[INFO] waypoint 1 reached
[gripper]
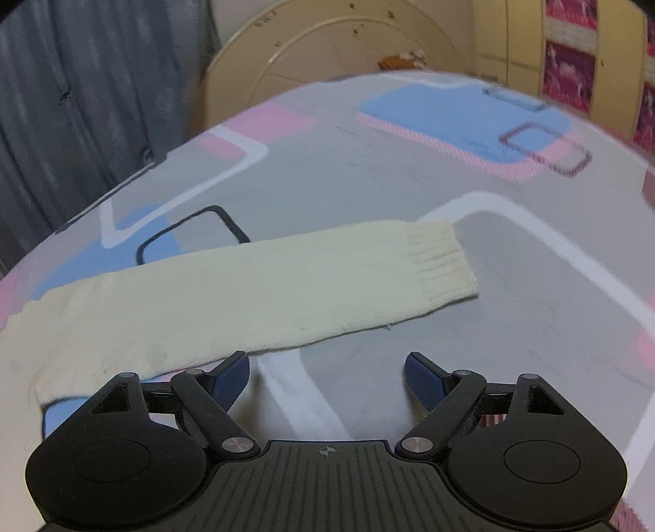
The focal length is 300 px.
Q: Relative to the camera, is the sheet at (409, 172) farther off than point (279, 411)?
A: yes
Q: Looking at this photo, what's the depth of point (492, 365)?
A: 14.7 cm
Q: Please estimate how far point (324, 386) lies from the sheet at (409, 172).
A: 21.6 cm
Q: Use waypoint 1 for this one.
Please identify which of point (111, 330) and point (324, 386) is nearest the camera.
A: point (324, 386)
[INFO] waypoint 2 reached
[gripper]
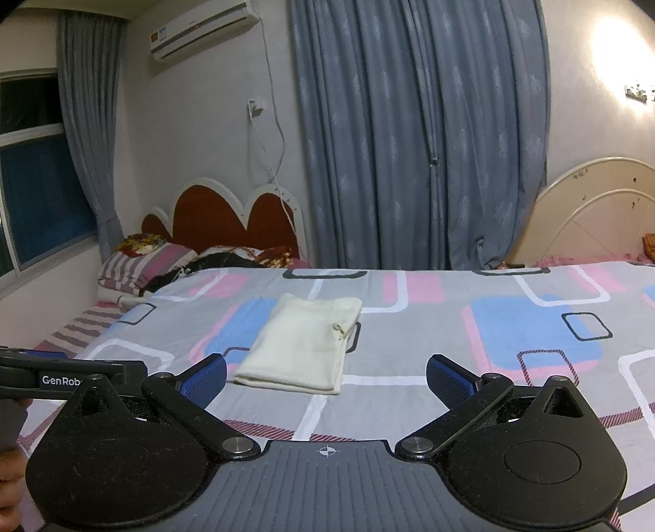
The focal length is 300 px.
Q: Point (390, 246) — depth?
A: 165.1 cm
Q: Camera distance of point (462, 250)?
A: 150.9 cm
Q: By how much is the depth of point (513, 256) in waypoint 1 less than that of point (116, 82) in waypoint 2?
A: 144.4 cm
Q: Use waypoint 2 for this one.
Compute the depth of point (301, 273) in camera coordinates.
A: 92.4 cm
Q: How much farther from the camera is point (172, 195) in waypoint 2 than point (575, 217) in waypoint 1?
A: 174.7 cm
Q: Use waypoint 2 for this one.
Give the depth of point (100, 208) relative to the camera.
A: 171.5 cm
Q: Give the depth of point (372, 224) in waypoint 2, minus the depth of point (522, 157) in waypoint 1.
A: 134.1 cm
